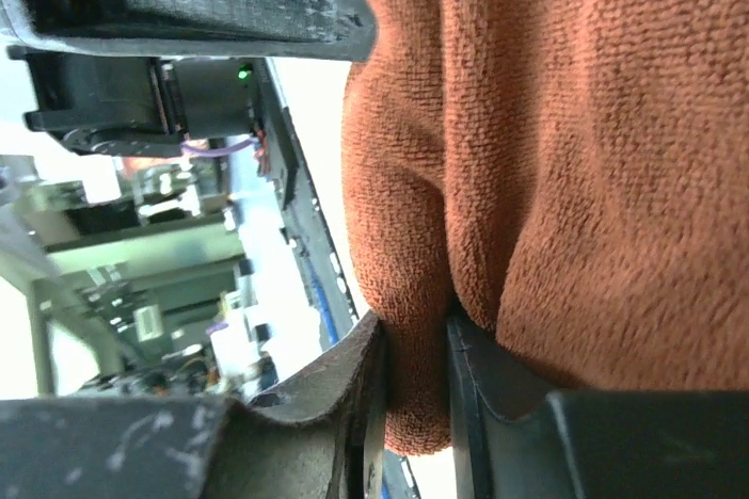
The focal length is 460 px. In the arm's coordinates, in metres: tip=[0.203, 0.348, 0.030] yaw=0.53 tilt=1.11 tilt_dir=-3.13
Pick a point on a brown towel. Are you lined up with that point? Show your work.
Brown towel: pixel (615, 142)
Where the gripper would land if lowered straight down: (422, 309)
Offset right in the image: about 0.063 m
Offset up in the image: about 0.065 m
Image right, in the arm's axes = (cos(yaw), sin(yaw)) = (cos(0.53), sin(0.53)) = (0.863, 0.506)
Image up, in the arm's axes = (-sin(yaw), cos(yaw)) = (-0.506, 0.863)
Move = offset right * image right + offset up * image up = 0.063 * (0.863, 0.506) + 0.065 * (-0.506, 0.863) = (0.021, 0.088) m
Target = tip + move = (0.203, 0.348) + (0.021, 0.088) = (0.224, 0.436) m
Distance to move = sqrt(0.021^2 + 0.088^2) = 0.090 m
Lined up (within 0.02 m)? 0.090 >= 0.02, so no
